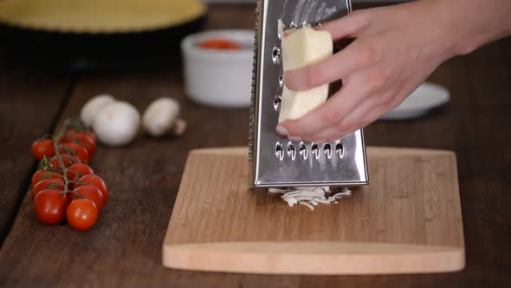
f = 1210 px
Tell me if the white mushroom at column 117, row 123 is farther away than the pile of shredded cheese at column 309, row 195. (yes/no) Yes.
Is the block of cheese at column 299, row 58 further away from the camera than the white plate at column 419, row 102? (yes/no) No.
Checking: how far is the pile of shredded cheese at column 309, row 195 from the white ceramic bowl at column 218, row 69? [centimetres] In the real scene, the pile of shredded cheese at column 309, row 195 and the white ceramic bowl at column 218, row 69 are separated by 31.8cm, point to point.
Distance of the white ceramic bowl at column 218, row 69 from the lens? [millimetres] The white ceramic bowl at column 218, row 69 sits 1350mm from the camera.
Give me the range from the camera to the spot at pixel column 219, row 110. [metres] The spot at pixel column 219, row 110 appears at a camera distance of 1.369m.
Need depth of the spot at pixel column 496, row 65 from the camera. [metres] The camera sees the spot at pixel column 496, row 65 at a depth of 1.521m.
